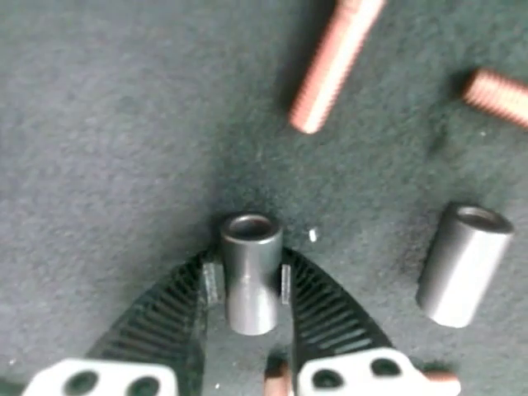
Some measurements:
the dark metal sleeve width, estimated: 1.7 centimeters
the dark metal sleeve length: 3.9 centimeters
